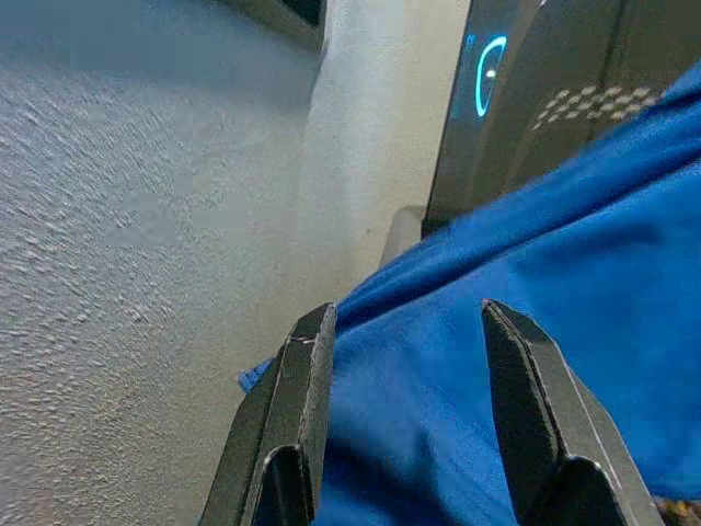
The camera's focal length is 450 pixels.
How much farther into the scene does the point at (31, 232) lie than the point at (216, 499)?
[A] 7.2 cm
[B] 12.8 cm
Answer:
[B]
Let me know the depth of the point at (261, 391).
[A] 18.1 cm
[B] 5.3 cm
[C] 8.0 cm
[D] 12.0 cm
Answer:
[C]
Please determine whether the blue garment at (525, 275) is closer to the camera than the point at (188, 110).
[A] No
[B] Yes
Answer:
[B]
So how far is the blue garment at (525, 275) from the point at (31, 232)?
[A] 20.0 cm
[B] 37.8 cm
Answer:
[A]
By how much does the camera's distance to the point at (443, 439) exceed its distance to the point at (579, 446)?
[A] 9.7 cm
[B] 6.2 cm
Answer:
[B]
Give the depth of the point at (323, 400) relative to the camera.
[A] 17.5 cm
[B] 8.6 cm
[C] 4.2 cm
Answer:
[B]
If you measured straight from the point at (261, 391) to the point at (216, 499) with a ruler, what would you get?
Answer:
2.0 cm
